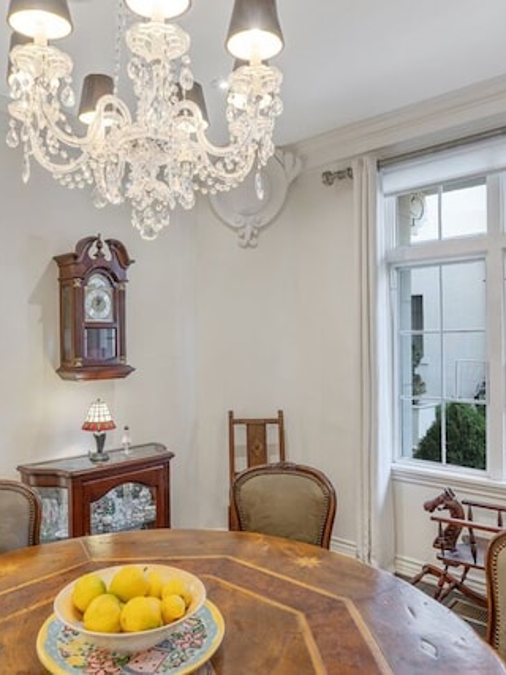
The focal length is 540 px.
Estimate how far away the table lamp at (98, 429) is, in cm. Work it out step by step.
Opposite edges: (104, 401), (90, 459)
Actual size ~ 36.4 cm
Size in pixels = sqrt((104 - 90)**2 + (459 - 401)**2) = 60 px
Depth = focal length * actual size / size in pixels = 540 * 36.4 / 60 = 327.6 cm
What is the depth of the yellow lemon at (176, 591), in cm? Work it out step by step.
Opposite edges: (161, 587), (191, 597)
Actual size ~ 7.9 cm
Size in pixels = sqrt((191 - 161)**2 + (597 - 587)**2) = 32 px
Depth = focal length * actual size / size in pixels = 540 * 7.9 / 32 = 133.3 cm
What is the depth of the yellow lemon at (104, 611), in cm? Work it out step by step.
Opposite edges: (103, 594), (103, 633)
Actual size ~ 8.9 cm
Size in pixels = 633 - 594 = 39 px
Depth = focal length * actual size / size in pixels = 540 * 8.9 / 39 = 123.2 cm
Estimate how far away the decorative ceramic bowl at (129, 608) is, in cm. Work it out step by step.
Opposite edges: (53, 601), (206, 601)
Actual size ~ 34.5 cm
Size in pixels = 206 - 53 = 153 px
Depth = focal length * actual size / size in pixels = 540 * 34.5 / 153 = 121.8 cm
